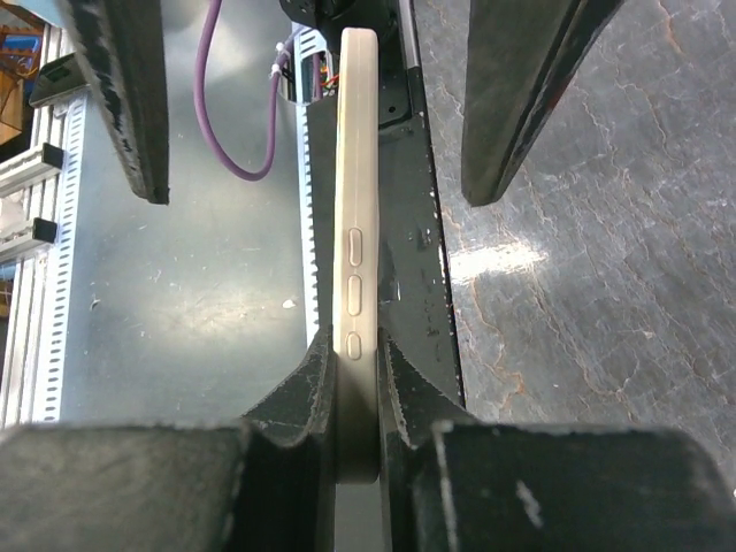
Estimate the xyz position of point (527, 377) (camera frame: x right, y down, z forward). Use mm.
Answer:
(112, 70, 312)

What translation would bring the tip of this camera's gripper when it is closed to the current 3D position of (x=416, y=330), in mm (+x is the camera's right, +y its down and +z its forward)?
(42, 21, 203)

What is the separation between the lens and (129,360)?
481mm

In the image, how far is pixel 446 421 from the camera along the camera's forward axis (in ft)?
0.25

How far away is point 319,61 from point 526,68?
1.362ft

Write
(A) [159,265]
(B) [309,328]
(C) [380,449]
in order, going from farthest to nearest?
(A) [159,265] > (B) [309,328] > (C) [380,449]

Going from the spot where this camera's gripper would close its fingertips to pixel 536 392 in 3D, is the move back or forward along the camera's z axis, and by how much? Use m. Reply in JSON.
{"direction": "forward", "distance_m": 0.159}

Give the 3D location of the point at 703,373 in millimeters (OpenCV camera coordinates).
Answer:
(205, 59, 270)

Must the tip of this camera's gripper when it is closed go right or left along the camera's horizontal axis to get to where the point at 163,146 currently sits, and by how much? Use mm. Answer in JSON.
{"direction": "left", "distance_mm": 39}

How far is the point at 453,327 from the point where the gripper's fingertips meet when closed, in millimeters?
206

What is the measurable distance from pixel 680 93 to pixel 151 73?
0.35 meters

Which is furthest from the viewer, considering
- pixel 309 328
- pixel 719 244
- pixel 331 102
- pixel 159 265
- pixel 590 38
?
pixel 159 265

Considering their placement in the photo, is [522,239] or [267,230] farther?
[267,230]

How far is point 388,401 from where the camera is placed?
89mm

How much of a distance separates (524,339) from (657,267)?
0.10m

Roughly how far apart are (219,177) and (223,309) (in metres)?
0.14

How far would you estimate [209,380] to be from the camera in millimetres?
428

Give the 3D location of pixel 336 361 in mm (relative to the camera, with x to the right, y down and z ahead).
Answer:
(-8, 22, 116)

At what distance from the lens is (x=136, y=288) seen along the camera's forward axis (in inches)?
19.65

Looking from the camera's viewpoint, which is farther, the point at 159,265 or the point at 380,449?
the point at 159,265

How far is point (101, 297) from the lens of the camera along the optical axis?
1.711 ft

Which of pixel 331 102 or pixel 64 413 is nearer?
pixel 331 102

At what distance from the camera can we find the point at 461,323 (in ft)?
1.11

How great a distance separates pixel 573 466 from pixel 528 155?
34.6cm

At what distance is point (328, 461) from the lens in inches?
3.34

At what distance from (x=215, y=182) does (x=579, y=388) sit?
1.289 feet

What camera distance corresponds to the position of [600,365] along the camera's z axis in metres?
0.29
